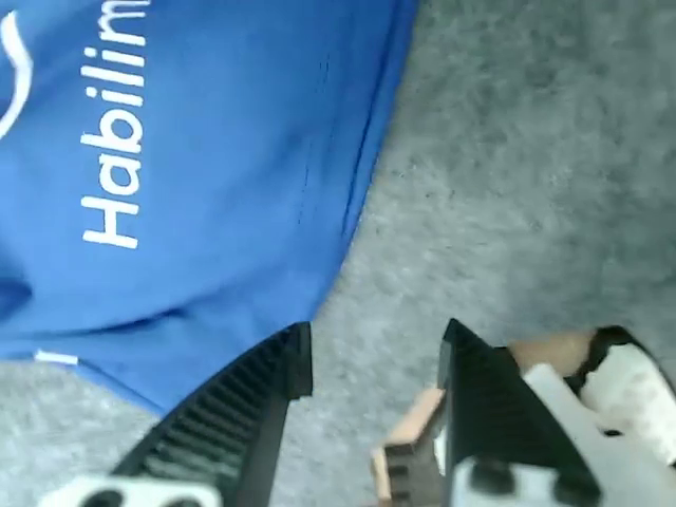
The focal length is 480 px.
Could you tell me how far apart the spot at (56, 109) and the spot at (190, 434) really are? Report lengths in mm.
approximately 126mm
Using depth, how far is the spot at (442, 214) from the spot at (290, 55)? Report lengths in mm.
approximately 78mm
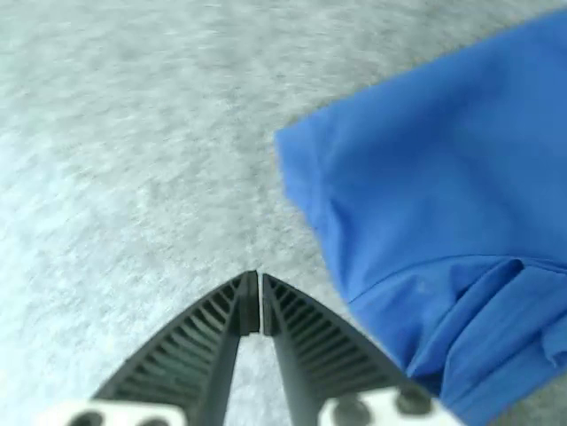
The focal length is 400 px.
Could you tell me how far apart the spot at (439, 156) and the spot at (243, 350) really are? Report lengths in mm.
approximately 172mm
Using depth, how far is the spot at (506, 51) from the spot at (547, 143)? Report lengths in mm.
approximately 57mm
